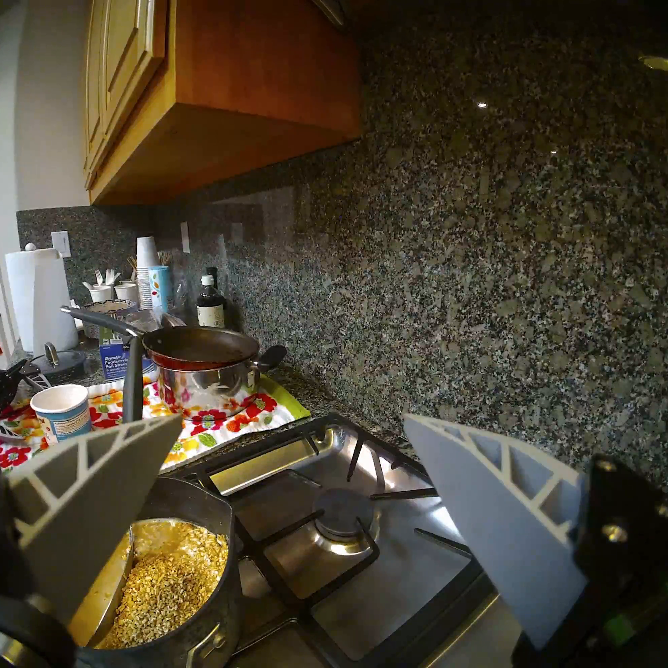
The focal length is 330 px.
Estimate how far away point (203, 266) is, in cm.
110.4
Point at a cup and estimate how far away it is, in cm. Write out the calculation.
Pixel: (67, 416)
Edges: (38, 420), (88, 403)
Apparent span = √((88 − 38)² + (420 − 403)²) = 53 px
Actual span ≈ 7.8 cm
Distance = focal length × actual span / apparent span = 330 × 7.8 / 53 = 48.6 cm
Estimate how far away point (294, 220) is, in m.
0.64
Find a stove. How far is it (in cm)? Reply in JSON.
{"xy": [360, 571], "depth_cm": 27.4}
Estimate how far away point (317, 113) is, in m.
0.42
